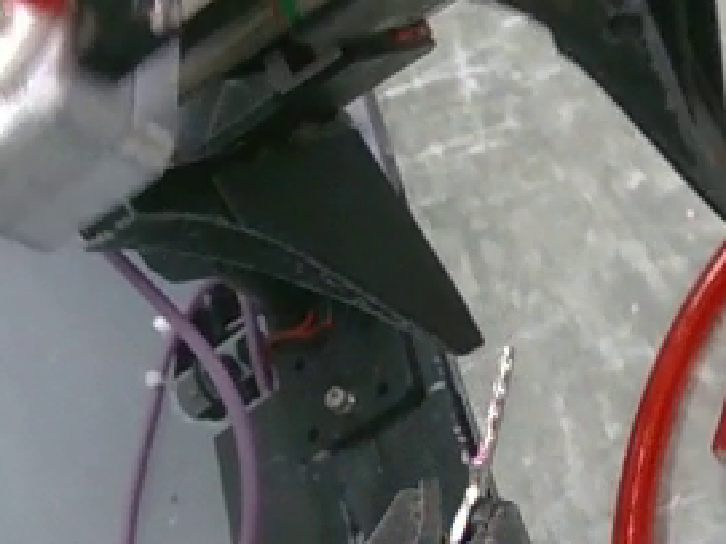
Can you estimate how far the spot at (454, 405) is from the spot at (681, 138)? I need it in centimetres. ~24.3 cm.
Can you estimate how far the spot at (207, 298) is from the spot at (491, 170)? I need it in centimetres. ~16.8 cm.
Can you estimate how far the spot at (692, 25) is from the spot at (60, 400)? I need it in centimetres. ~48.3 cm.
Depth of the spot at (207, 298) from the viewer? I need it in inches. ~24.2 in.
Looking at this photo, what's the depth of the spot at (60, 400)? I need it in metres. ~0.672 m.
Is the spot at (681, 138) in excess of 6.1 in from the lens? Yes.
